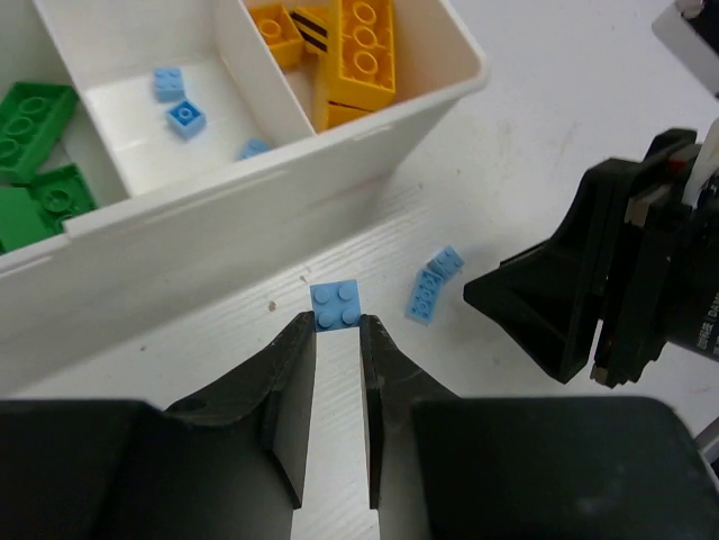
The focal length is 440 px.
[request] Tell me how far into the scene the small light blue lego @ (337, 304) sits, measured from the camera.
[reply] ~0.147 m.
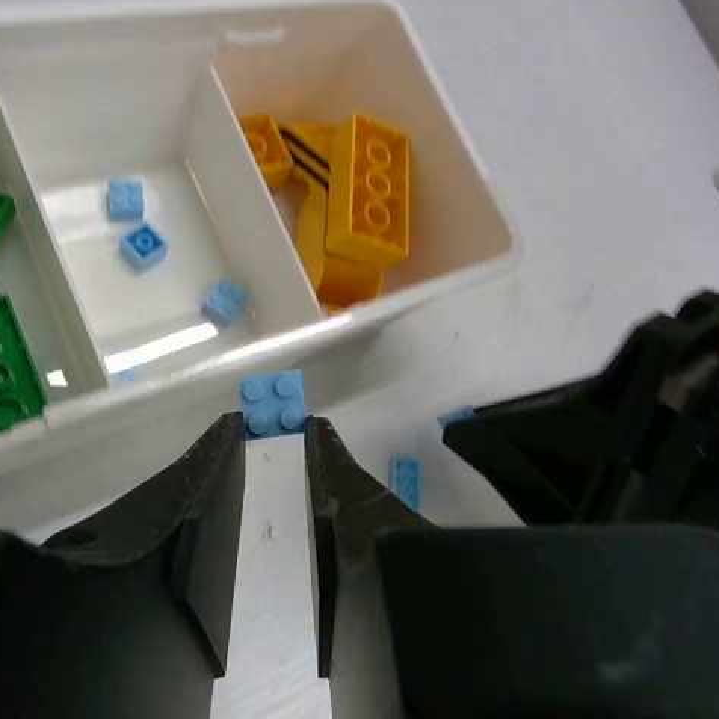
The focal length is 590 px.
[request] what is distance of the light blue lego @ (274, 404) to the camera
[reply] ~0.148 m.
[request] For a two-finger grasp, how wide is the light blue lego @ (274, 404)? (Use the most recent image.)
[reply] ~0.015 m.
